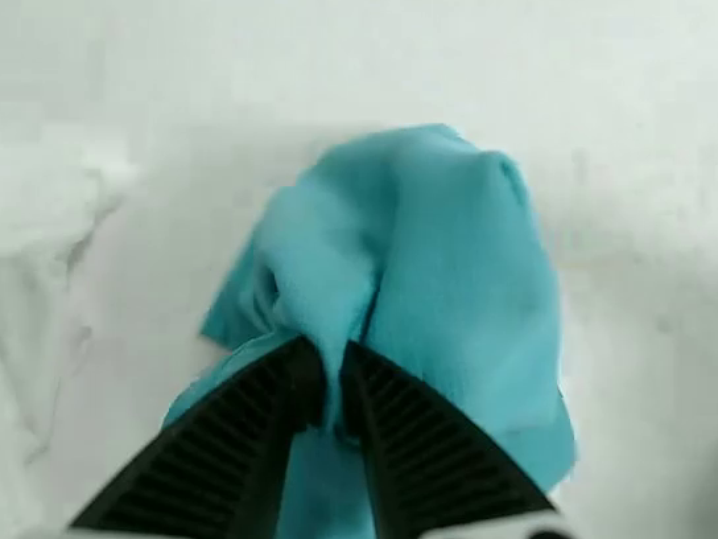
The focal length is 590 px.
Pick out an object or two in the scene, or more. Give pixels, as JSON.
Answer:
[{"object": "teal shirt", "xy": [437, 259]}]

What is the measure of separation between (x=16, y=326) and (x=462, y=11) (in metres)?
0.293

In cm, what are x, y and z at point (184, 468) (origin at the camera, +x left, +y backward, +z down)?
(2.7, -9.1, 3.0)

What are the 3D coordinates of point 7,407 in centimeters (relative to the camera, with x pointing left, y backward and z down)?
(19.5, -33.2, 7.7)

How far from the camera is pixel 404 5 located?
0.317 metres

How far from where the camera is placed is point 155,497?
0.281 feet

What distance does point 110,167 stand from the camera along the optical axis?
33.6 cm

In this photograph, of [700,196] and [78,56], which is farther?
[78,56]

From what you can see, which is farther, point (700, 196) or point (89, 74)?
point (89, 74)

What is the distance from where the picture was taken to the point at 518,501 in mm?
85

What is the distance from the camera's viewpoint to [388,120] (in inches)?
12.36

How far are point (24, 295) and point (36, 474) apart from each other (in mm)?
101

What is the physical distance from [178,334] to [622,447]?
233 mm

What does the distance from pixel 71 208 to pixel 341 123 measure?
0.509ft

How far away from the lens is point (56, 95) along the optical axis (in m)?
0.350

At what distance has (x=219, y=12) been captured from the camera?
335mm

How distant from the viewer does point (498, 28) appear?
1.008ft
